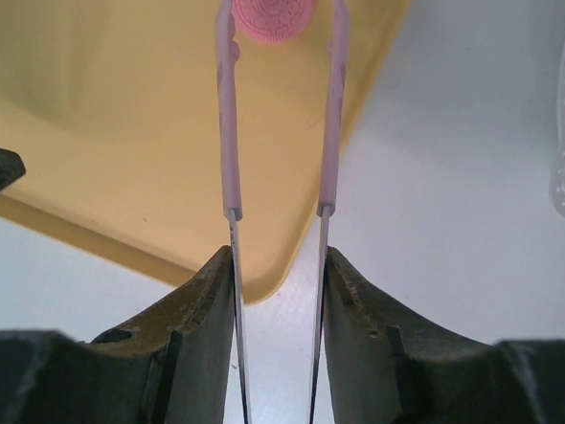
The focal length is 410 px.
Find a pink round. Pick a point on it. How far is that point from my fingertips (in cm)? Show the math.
Where the fingertips would meet: pixel (279, 253), depth ≈ 14.9 cm
Pink round: pixel (273, 0), depth ≈ 20.4 cm
Ahead = object depth − fingertip depth = 20.4 − 14.9 = 5.5 cm
Right of the fingertips ≈ -0.4 cm
Down from the fingertips ≈ -11.9 cm
Straight-line distance = √(ahead² + right² + down²) = √(5.5² + (-0.4)² + (-11.9)²) = 13.1 cm
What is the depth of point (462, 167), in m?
0.228
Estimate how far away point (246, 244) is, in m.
0.248
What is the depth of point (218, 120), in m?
0.229
